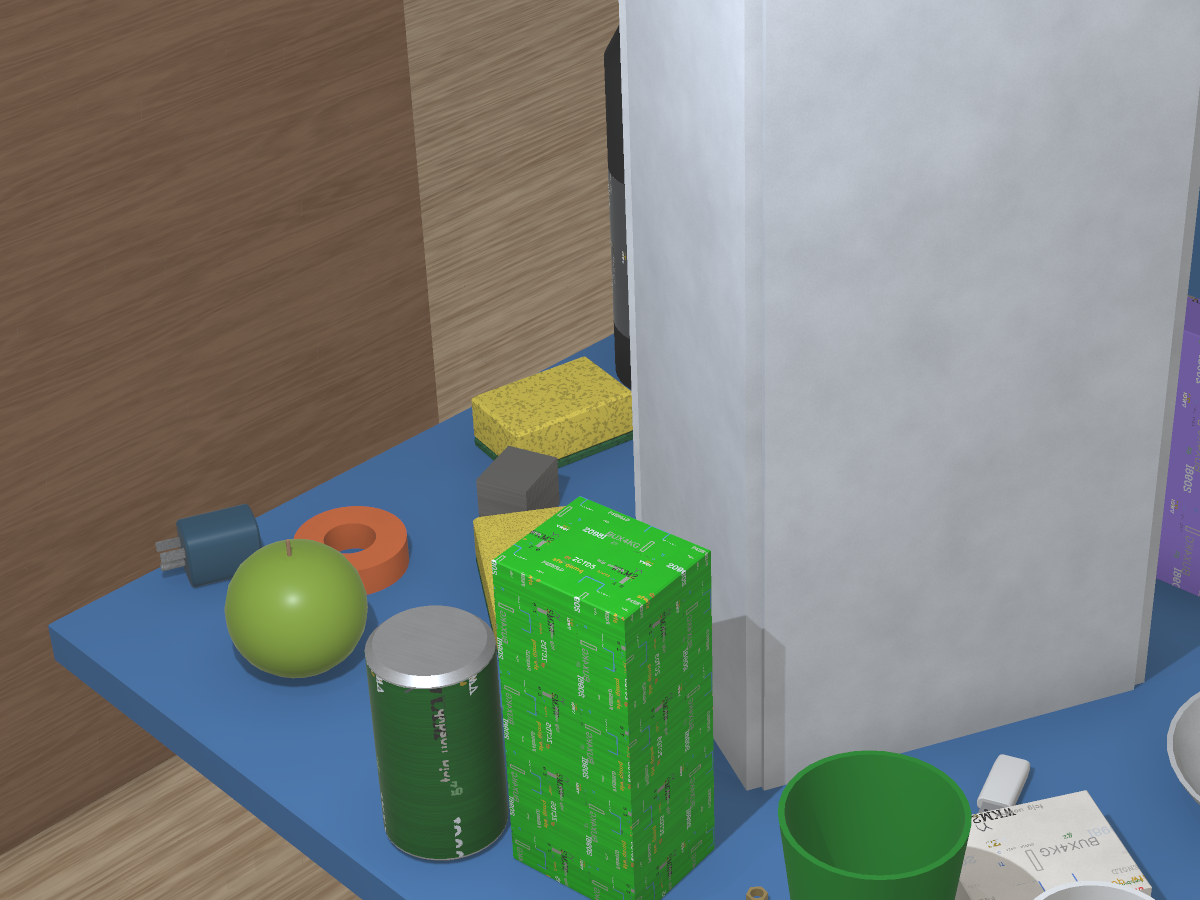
Prompt: What's the distance from my viewpoint to the plug at column 1003, row 783? Use metres. Reply in plain English.
Response: The camera sees the plug at column 1003, row 783 at a depth of 1.27 m.

Prompt: What's the distance from my viewpoint to the sponge at column 555, row 413? Use metres. Reply in plain English.
Response: The camera sees the sponge at column 555, row 413 at a depth of 1.54 m.

Prompt: What's the distance from my viewpoint to pixel column 668, row 87? Use metres. Reply in plain English.
Response: The camera sees pixel column 668, row 87 at a depth of 1.16 m.

Prompt: What's the distance from my viewpoint to the can at column 438, row 731? Use metres. Reply in plain English.
Response: The camera sees the can at column 438, row 731 at a depth of 1.20 m.

